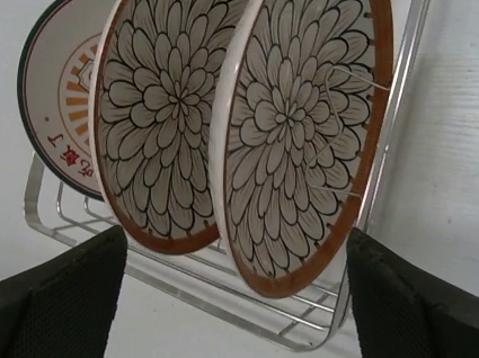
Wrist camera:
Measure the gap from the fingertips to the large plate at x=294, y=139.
About 14.3 cm.

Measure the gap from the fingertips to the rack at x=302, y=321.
About 24.2 cm.

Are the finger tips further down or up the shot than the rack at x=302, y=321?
Up.

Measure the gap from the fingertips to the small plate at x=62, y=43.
About 24.3 cm.

